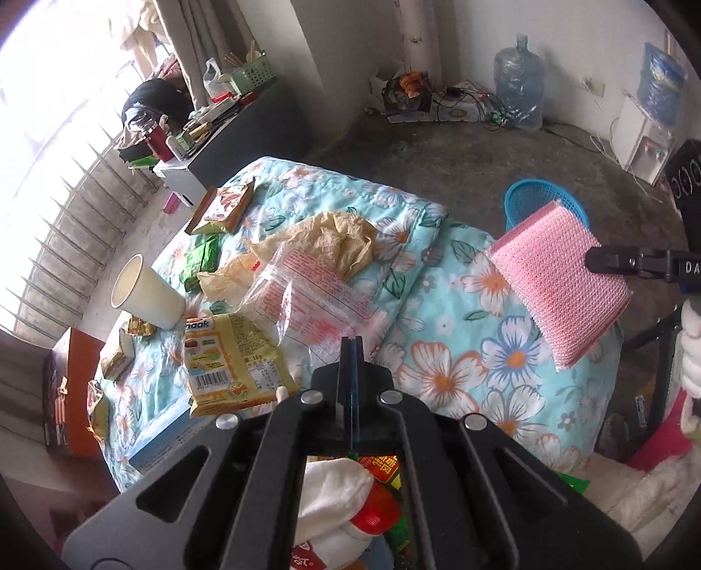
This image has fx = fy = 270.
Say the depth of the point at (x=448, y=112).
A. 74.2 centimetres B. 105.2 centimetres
B
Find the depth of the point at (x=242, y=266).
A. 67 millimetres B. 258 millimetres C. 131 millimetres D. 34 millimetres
B
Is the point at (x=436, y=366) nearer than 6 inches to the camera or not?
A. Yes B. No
B
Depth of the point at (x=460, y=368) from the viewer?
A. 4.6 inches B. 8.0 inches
B
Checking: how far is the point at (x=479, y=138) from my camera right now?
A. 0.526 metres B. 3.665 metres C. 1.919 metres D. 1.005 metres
D
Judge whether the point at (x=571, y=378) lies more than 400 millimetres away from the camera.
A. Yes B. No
B
